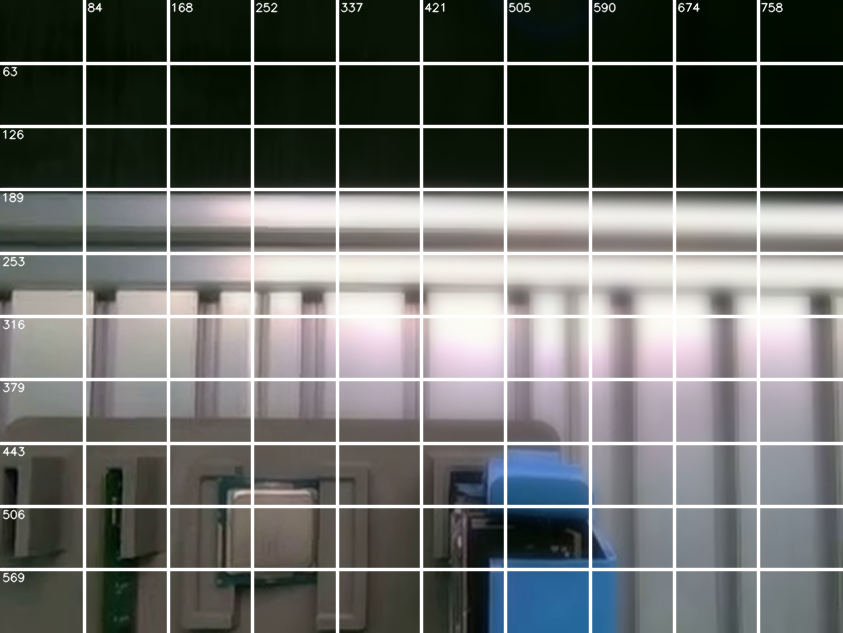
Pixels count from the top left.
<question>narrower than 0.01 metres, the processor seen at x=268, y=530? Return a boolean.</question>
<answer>False</answer>
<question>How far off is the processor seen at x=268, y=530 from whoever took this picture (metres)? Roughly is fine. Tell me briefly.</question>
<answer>It's roughly 0.29 metres from the lens.</answer>
